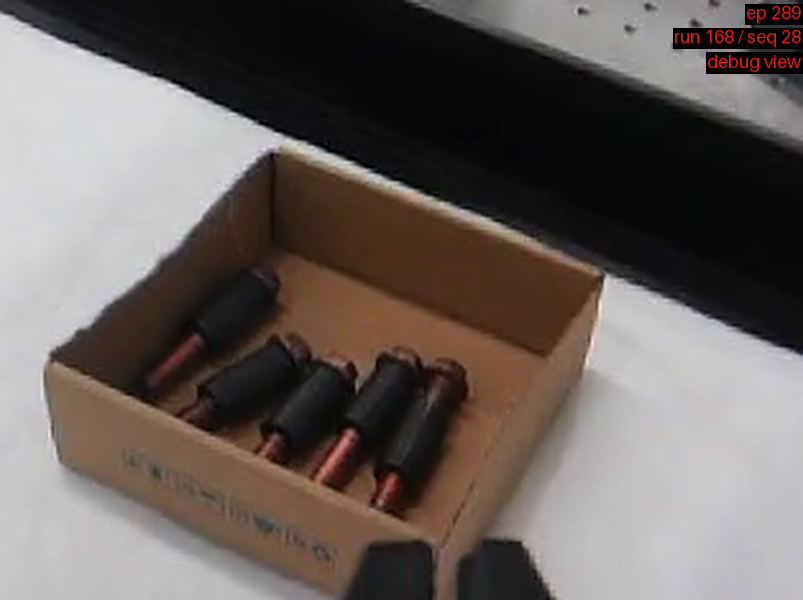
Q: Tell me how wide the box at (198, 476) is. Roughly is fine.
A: about 16 centimetres
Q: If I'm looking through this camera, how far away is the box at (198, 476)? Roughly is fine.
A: about 41 centimetres
